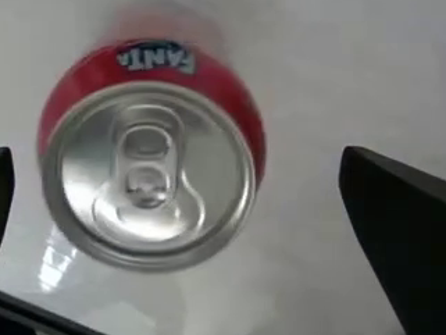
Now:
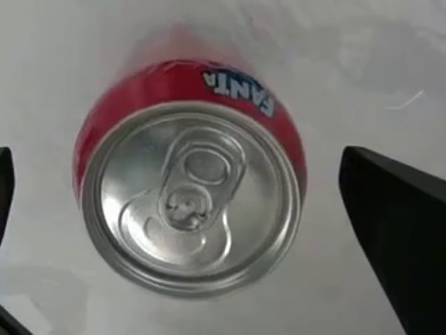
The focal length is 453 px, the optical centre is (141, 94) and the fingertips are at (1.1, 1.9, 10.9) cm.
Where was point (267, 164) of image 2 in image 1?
[205, 121]
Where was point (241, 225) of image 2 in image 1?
[204, 186]
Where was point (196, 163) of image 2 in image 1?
[139, 142]
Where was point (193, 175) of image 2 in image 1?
[139, 154]
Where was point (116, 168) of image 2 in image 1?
[71, 171]
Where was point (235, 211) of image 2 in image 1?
[194, 175]
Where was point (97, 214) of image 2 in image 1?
[73, 218]
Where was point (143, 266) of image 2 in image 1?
[132, 251]
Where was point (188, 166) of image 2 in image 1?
[131, 147]
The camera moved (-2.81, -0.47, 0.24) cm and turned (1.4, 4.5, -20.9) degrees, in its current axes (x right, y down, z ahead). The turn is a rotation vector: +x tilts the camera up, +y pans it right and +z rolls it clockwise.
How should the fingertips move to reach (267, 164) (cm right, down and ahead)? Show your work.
In image 1: (205, 121)
Lens distortion: small
Corrected for the turn = (205, 121) rotated by (-1.4, -4.5, 20.9) degrees = (154, 146)
Disparity in x = 154 - 267 = -113 px
Pixels from centre = 154 - 141 = 13 px
Depth = (focal length × move right - pixels from centre × move ahead) / disparity = (453 × (-2.81) - 13 × 0.24) / (-113) = (-1272.93 - 3.12) / (-113) = -1276.05 / (-113) = 11.3 cm
Right of the camera = (x - centre x) × depth / focal length = (267 - 141) × 11.3 / 453 = 3.1 cm
Down from the camera = (y - centre y) × depth / focal length = (164 - 94) × 11.3 / 453 = 1.7 cm
Offset = (right, down, depth) - fingertips = (3.1, 1.7, 11.3) - (1.1, 1.9, 10.9) = (2.0, -0.2, 0.4) cm
Between the fingers? maybe
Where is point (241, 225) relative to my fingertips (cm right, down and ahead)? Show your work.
In image 1: (204, 186)
Lens distortion: small
Corrected for the turn = (204, 186) rotated by (-1.4, -4.5, 20.9) degrees = (130, 207)
Disparity in x = 130 - 241 = -111 px
Pixels from centre = 130 - 141 = -11 px
Depth = (focal length × move right - pixels from centre × move ahead) / disparity = (453 × (-2.81) - (-11) × 0.24) / (-111) = (-1272.93 - (-2.64)) / (-111) = -1270.29 / (-111) = 11.4 cm
Right of the camera = (x - centre x) × depth / focal length = (241 - 141) × 11.4 / 453 = 2.5 cm
Down from the camera = (y - centre y) × depth / focal length = (225 - 94) × 11.4 / 453 = 3.3 cm
Offset = (right, down, depth) - fingertips = (2.5, 3.3, 11.4) - (1.1, 1.9, 10.9) = (1.4, 1.4, 0.5) cm
Between the fingers? maybe
